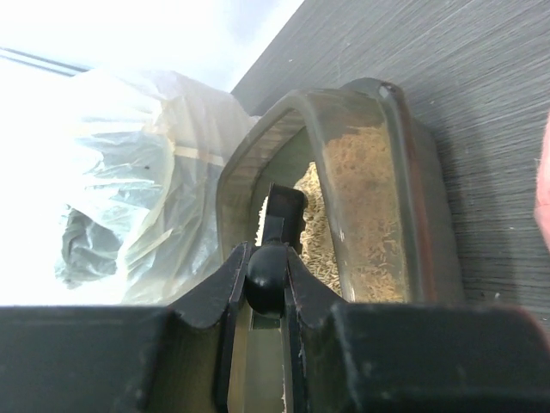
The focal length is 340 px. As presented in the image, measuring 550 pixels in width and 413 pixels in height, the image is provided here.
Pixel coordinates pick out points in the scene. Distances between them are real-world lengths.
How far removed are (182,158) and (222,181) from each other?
1.91 inches

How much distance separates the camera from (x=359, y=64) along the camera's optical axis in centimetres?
36.0

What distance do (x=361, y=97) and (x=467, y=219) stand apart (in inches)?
4.24

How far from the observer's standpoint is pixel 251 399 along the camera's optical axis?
35.5 cm

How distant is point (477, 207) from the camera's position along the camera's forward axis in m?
0.218

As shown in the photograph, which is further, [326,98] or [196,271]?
[196,271]

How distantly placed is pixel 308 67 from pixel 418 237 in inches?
14.26

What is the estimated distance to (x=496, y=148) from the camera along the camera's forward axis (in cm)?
21.3

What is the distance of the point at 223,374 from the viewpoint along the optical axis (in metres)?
0.060

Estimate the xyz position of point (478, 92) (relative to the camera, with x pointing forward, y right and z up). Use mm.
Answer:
(230, 143, 81)

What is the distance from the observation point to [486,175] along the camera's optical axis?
21.6 cm

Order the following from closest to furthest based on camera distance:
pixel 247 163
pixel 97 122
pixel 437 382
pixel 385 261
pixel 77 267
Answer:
1. pixel 437 382
2. pixel 385 261
3. pixel 97 122
4. pixel 247 163
5. pixel 77 267

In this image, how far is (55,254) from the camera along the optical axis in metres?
0.371

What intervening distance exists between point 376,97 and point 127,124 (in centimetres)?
21.4

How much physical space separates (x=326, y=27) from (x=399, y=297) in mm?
391

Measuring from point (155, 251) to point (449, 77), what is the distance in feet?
1.060

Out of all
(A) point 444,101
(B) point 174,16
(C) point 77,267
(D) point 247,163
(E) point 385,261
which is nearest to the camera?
(E) point 385,261

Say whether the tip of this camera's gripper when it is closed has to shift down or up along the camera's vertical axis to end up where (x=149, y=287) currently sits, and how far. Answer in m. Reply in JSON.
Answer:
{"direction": "down", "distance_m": 0.072}

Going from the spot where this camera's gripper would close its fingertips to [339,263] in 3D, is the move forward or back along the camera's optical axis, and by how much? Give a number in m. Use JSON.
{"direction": "forward", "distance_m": 0.037}

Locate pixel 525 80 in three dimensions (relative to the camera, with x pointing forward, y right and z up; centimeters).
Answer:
(20.3, 15.5, 7.9)

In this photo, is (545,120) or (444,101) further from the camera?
(444,101)

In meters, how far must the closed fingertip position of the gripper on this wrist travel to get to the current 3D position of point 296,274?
0.046

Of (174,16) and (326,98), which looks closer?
(326,98)

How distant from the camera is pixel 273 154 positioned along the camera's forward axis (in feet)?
1.175

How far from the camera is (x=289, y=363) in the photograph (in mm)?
83

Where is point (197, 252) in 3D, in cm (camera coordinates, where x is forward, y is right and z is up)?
(41.0, -8.9, -5.1)

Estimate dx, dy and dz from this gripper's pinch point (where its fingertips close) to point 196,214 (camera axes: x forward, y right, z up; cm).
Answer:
(24.5, -8.4, 1.3)
